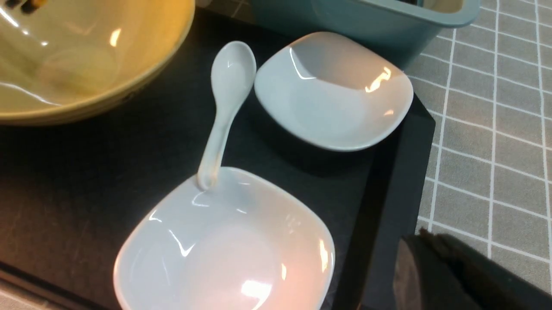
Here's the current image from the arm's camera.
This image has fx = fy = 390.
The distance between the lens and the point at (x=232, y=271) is 10.4 inches.
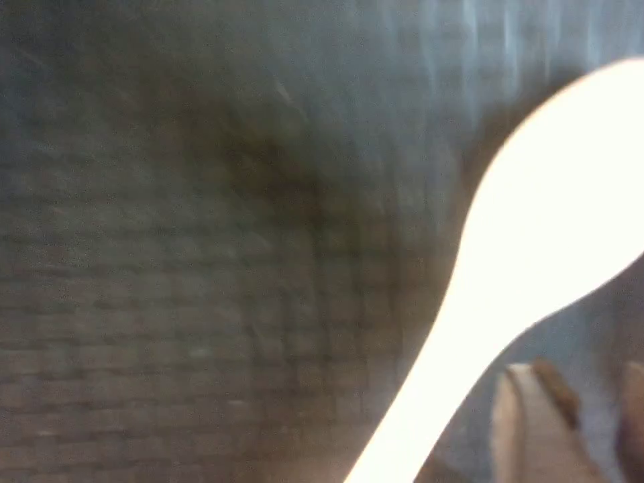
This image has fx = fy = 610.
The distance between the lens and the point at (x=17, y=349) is 7.3 inches.
